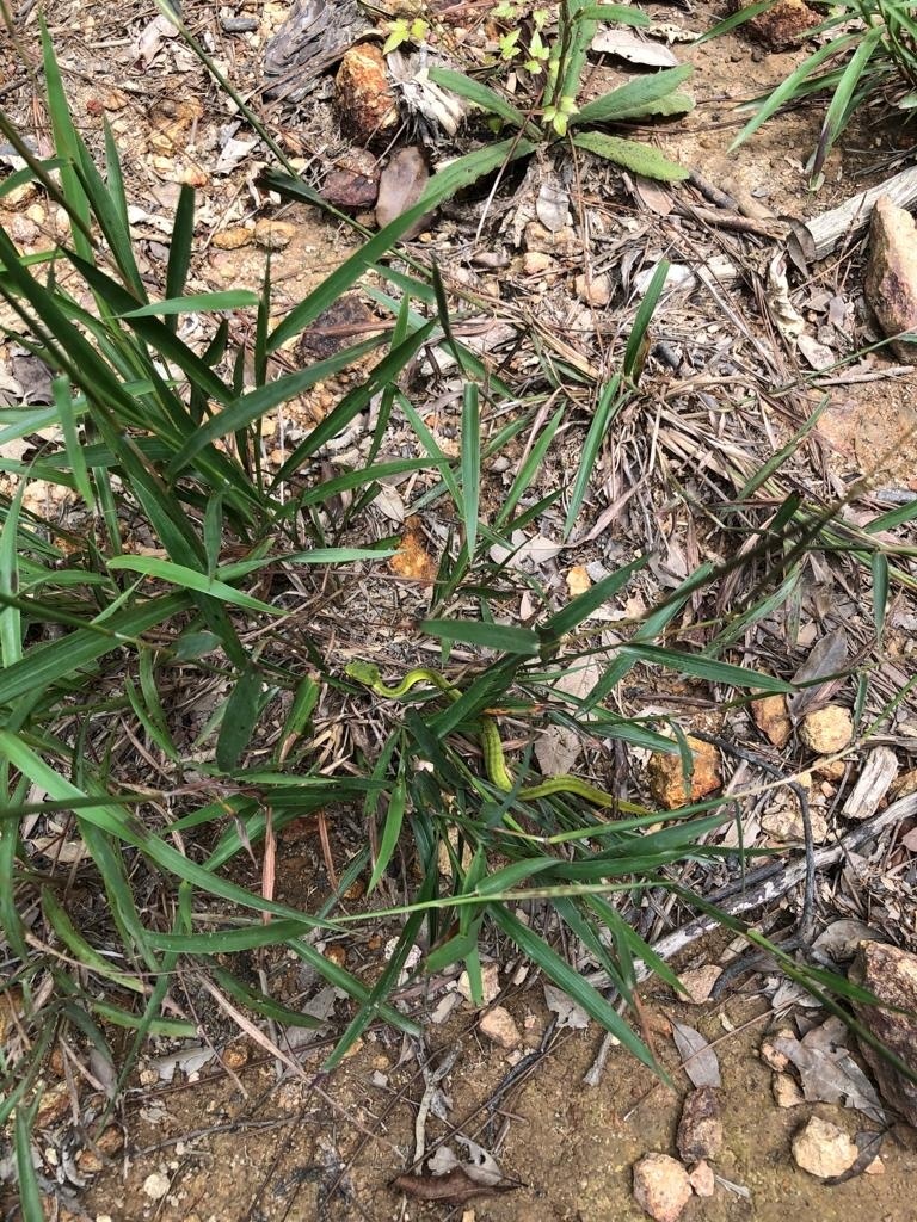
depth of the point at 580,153 80 centimeters.
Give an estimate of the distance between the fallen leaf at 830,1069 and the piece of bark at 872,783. 16 centimeters.
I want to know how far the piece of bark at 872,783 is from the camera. 67 centimeters.
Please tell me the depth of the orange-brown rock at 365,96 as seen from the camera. 81 centimeters.
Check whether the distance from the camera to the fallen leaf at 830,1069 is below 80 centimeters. Yep.
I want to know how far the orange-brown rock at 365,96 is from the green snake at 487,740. 49 centimeters.
